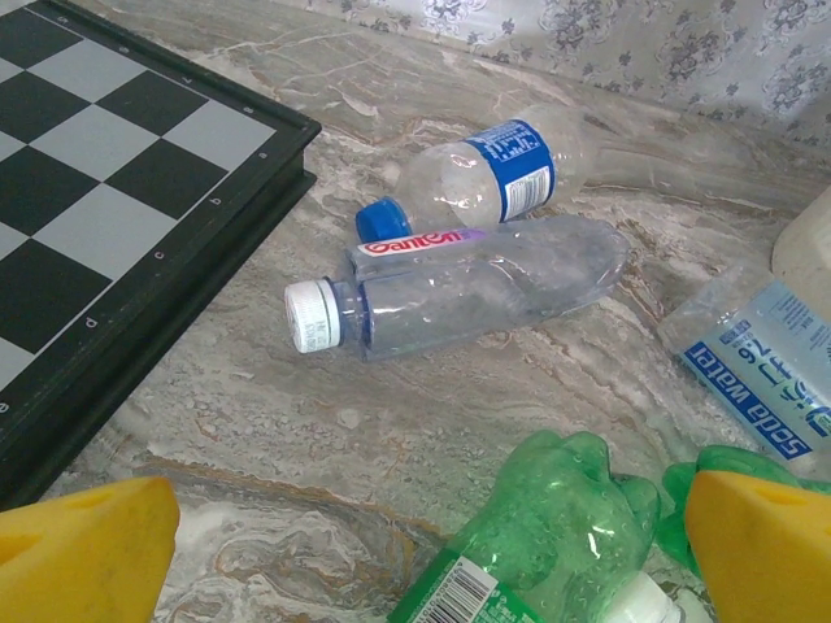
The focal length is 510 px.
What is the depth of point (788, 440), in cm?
26.5
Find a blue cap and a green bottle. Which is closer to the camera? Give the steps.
Blue cap: at (382, 221), depth ≈ 26.5 cm
Green bottle: at (555, 548), depth ≈ 17.2 cm
Comparison: 17.2 < 26.5
Closer: green bottle
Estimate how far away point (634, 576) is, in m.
0.19
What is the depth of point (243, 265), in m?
0.27
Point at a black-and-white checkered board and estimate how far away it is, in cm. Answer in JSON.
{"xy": [117, 146], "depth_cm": 24.4}
